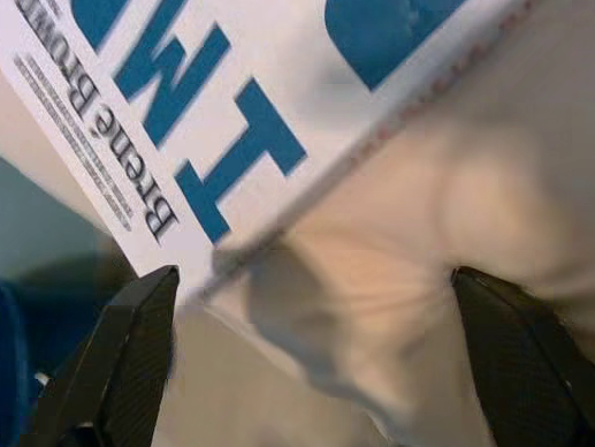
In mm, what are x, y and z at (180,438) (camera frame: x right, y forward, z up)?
(-228, 885, -417)

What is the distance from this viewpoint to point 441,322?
0.115m

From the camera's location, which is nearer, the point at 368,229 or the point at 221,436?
the point at 368,229

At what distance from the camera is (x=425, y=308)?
11.7 centimetres

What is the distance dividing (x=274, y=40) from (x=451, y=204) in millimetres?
50

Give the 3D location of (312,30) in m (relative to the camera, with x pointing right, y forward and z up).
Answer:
(0.003, 0.090, 0.037)

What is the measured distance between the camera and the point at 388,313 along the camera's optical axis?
120 millimetres

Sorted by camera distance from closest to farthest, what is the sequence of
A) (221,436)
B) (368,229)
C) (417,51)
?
(417,51) < (368,229) < (221,436)

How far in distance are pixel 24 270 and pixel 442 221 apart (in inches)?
37.35

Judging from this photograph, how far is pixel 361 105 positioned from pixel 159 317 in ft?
0.191

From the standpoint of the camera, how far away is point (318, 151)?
98 millimetres

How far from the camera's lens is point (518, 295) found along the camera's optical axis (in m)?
0.089

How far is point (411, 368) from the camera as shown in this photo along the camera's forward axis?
0.396 ft

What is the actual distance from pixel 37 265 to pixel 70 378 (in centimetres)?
92.9

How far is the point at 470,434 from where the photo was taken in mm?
111

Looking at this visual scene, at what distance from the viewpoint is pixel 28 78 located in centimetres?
14.4

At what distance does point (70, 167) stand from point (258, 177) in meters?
0.071

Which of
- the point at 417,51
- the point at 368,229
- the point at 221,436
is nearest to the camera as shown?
the point at 417,51

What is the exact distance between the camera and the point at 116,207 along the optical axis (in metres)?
0.134

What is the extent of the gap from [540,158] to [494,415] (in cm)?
5.0

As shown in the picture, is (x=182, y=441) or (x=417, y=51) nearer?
(x=417, y=51)

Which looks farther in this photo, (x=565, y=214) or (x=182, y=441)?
(x=182, y=441)

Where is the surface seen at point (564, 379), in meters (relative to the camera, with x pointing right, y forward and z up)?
(0.041, 0.073, -0.024)
